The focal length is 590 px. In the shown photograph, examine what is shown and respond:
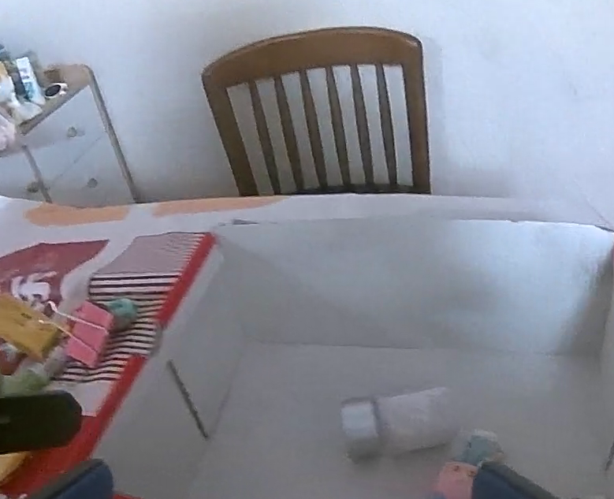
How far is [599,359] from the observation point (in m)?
0.375

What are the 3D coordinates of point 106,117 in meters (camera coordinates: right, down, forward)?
(-0.488, -0.335, 1.371)

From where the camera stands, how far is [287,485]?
1.135 ft

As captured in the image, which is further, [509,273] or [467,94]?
[467,94]

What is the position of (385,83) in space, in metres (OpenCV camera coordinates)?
(0.160, -0.345, 1.180)

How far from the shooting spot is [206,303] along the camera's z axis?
39.2 cm

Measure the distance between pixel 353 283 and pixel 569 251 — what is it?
0.148 m

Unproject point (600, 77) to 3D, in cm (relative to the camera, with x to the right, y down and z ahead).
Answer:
(60.1, -37.2, 107.2)

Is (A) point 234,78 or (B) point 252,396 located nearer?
(B) point 252,396

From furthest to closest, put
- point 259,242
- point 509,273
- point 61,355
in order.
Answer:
point 61,355 > point 259,242 > point 509,273

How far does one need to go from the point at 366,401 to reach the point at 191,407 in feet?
0.378

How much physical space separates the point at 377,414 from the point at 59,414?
0.693 feet

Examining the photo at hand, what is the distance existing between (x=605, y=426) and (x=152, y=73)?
4.022 ft

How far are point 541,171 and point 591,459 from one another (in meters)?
1.025

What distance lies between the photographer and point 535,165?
1.224m

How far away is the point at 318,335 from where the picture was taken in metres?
0.440

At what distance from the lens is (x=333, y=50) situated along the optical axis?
3.752ft

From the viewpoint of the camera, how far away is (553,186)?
1243 millimetres

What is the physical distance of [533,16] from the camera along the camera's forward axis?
1.037 metres

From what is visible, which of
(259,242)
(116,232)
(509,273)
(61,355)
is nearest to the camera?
(509,273)

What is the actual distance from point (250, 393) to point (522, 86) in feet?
3.190

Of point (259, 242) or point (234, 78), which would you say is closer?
point (259, 242)

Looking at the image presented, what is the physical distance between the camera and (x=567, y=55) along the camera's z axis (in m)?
1.066
